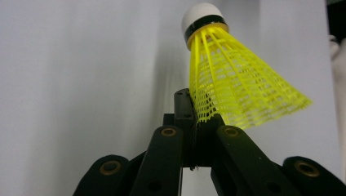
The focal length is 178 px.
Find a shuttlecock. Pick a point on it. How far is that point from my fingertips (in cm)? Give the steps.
Where the fingertips would meet: pixel (188, 109), depth ~ 11.4 cm
Shuttlecock: pixel (237, 87), depth ~ 8.8 cm
Ahead = object depth - fingertip depth = 8.8 - 11.4 = -2.6 cm
Right of the fingertips ~ 2.2 cm
Down from the fingertips ~ -1.3 cm
Distance = sqrt(ahead**2 + right**2 + down**2) = sqrt((-2.6)**2 + 2.2**2 + (-1.3)**2) = 3.6 cm
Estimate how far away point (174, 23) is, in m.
0.17
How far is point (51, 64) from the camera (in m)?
0.15
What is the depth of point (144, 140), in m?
0.15
